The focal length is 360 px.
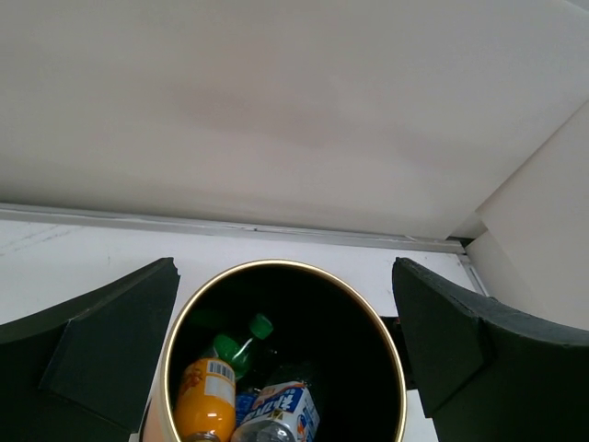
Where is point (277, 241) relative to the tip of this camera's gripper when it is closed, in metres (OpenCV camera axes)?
(-0.034, 0.016, 0.593)

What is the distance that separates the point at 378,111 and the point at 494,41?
20.0 cm

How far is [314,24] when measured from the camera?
48.5 cm

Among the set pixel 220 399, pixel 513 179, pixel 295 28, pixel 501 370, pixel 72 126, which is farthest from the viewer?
pixel 513 179

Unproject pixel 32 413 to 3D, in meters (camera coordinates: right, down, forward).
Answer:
(-0.052, 0.037, 0.070)

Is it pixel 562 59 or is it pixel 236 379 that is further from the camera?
pixel 562 59

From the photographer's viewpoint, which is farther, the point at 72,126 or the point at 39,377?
the point at 72,126

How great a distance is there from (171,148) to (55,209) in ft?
0.762

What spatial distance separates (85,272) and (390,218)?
63.4 centimetres

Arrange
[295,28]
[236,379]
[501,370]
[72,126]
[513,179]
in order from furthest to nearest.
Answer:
[513,179], [72,126], [295,28], [236,379], [501,370]

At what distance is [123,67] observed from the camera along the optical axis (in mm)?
482

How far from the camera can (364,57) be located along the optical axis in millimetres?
534

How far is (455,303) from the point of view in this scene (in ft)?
0.304

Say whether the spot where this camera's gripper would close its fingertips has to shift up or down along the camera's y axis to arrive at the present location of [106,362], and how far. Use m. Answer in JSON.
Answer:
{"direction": "down", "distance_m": 0.020}

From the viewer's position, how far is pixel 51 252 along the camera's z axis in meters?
0.557

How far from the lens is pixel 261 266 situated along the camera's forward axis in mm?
367

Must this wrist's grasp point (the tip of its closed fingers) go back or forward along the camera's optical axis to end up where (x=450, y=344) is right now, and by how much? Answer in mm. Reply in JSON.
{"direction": "back", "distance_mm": 56}

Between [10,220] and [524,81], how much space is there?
887mm

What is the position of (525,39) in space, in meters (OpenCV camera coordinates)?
(0.359, -0.293, 0.559)

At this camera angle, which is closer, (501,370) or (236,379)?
(501,370)

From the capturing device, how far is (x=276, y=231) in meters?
0.764

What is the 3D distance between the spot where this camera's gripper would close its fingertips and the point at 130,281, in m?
0.059

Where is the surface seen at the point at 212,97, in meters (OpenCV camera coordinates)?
(-0.127, -0.193, 0.538)

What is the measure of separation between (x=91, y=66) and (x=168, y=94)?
0.331 ft

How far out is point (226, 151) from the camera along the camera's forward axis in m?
0.619

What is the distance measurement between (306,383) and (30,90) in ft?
1.723

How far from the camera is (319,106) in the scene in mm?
585
